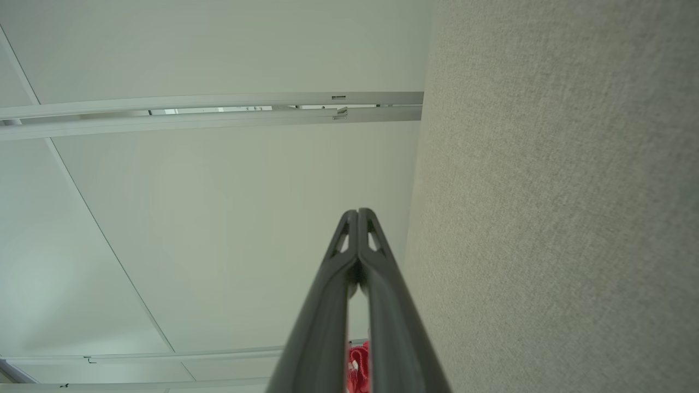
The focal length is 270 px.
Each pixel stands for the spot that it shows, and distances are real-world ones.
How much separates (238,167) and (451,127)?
64.4cm

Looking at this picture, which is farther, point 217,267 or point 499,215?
point 217,267

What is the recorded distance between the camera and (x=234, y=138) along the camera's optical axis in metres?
0.728

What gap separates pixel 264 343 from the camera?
1.161 metres

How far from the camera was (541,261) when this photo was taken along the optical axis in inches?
6.69

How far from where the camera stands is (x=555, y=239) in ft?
0.520

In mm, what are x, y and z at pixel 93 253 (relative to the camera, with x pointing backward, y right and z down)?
(-876, -865, 197)

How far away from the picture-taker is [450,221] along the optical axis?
292mm

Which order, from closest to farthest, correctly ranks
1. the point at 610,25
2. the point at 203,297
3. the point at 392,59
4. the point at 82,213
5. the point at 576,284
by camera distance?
the point at 610,25
the point at 576,284
the point at 392,59
the point at 82,213
the point at 203,297

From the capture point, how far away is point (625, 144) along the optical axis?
118mm

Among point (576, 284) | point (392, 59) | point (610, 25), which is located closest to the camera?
point (610, 25)

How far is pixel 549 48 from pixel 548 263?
0.131 meters

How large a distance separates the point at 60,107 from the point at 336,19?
76.1 centimetres

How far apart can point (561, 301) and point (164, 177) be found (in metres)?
0.913

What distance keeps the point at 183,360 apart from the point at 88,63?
1.205 m

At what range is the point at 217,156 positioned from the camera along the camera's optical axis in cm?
75.2

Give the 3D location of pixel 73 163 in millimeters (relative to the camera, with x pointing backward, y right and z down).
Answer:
(-739, -792, -93)

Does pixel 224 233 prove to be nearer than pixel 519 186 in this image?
No

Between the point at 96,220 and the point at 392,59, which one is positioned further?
the point at 96,220

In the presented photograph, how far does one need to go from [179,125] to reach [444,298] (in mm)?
756

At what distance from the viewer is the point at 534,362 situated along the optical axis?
0.179m

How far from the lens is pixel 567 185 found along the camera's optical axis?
14.9 centimetres

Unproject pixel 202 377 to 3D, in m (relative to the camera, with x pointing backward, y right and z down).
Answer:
(-1.249, -0.698, 0.872)
